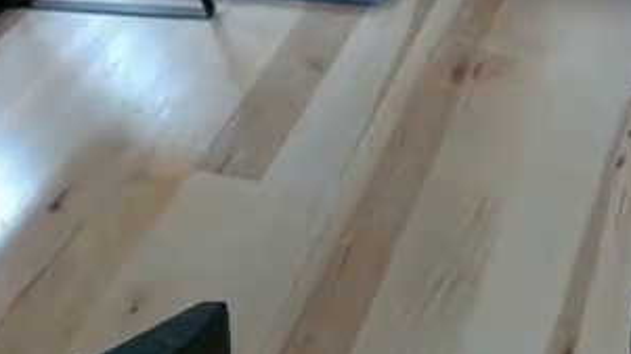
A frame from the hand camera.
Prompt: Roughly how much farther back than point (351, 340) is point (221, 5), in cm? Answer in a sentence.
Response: It's 22.0 centimeters farther away.

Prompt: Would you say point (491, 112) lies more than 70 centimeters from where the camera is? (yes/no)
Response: No

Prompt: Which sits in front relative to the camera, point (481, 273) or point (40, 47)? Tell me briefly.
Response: Point (481, 273), it seems.

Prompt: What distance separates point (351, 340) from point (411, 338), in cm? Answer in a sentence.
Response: It comes to 2.6 centimeters.

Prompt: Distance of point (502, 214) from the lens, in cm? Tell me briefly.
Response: Looks like 31.4 centimeters.

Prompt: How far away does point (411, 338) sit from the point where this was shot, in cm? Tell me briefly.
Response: 28.1 centimeters, roughly.

